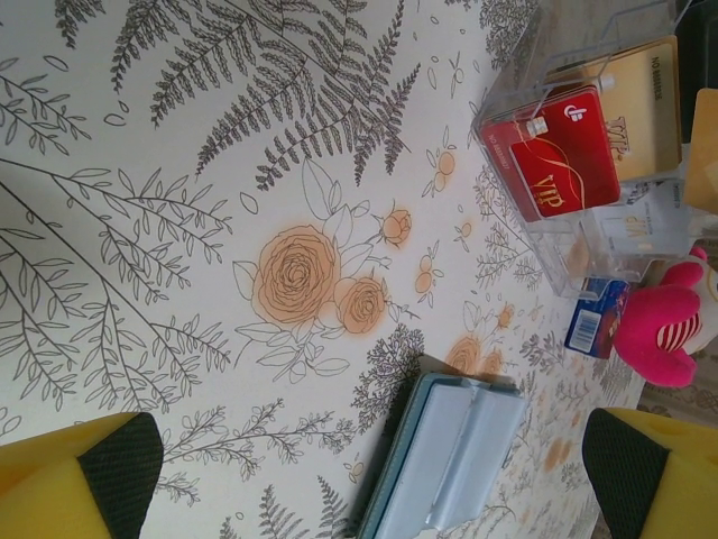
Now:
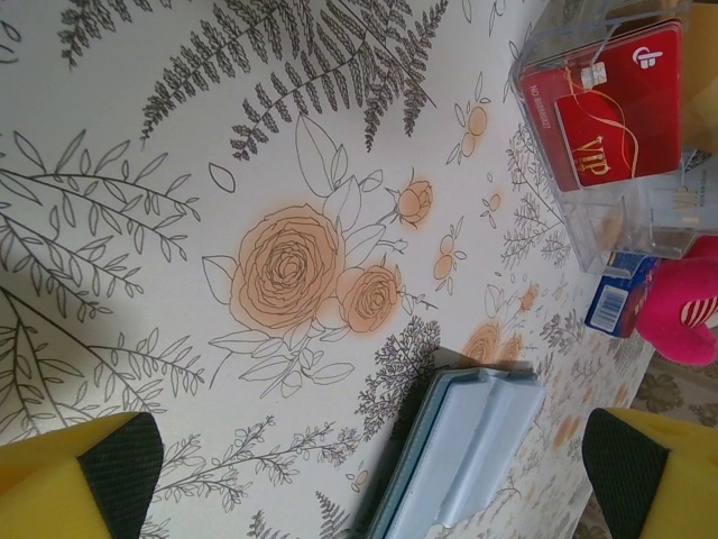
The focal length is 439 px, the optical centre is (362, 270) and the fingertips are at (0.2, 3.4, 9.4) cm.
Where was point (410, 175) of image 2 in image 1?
[391, 205]
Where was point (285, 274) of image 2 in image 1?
[293, 279]
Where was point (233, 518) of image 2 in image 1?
[249, 487]
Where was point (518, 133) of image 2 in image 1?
[483, 172]
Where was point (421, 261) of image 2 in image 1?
[403, 275]
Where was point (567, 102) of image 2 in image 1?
[519, 147]
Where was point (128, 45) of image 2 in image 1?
[191, 112]
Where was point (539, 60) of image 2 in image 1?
[494, 115]
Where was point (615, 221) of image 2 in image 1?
[582, 250]
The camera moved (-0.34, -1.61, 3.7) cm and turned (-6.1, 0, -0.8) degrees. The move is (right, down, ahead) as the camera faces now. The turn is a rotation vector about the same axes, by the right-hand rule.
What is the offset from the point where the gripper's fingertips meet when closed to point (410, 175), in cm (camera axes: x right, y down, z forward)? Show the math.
Same point in image 1: (391, 205)
Lens distortion: small
With the camera's turn undone = (391, 205) rotated by (6.1, 0, 0.8) degrees = (393, 157)
Shift in y = 157 − 175 = -18 px
Pixels from centre = 157 − 270 = -113 px
Depth = (focal length × move down − pixels from centre × move ahead) ÷ shift = (439 × (-1.61) − (-113) × 3.7) ÷ (-18) = (-706.79 − (-418.1)) ÷ (-18) = -288.69 ÷ (-18) = 16.0 cm
Right of the camera = (x − centre x) × depth ÷ focal length = (410 − 362) × 16.0 ÷ 439 = 1.7 cm
Down from the camera = (y − centre y) × depth ÷ focal length = (175 − 270) × 16.0 ÷ 439 = -3.5 cm
Offset = (right, down, depth) − fingertips = (1.7, -3.5, 16.0) − (0.2, 3.4, 9.4) = (1.5, -6.9, 6.6) cm
Between the fingers? no
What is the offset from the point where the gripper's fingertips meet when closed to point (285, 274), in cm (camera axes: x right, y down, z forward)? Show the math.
Same point in image 1: (293, 279)
Lens distortion: small
With the camera's turn undone = (293, 279) rotated by (6.1, 0, 0.8) degrees = (293, 231)
Shift in y = 231 − 274 = -43 px
Pixels from centre = 231 − 270 = -39 px
Depth = (focal length × move down − pixels from centre × move ahead) ÷ shift = (439 × (-1.61) − (-39) × 3.7) ÷ (-43) = (-706.79 − (-144.3)) ÷ (-43) = -562.49 ÷ (-43) = 13.1 cm
Right of the camera = (x − centre x) × depth ÷ focal length = (285 − 362) × 13.1 ÷ 439 = -2.3 cm
Down from the camera = (y − centre y) × depth ÷ focal length = (274 − 270) × 13.1 ÷ 439 = 0.1 cm
Offset = (right, down, depth) − fingertips = (-2.3, 0.1, 13.1) − (0.2, 3.4, 9.4) = (-2.5, -3.3, 3.7) cm
Between the fingers? no
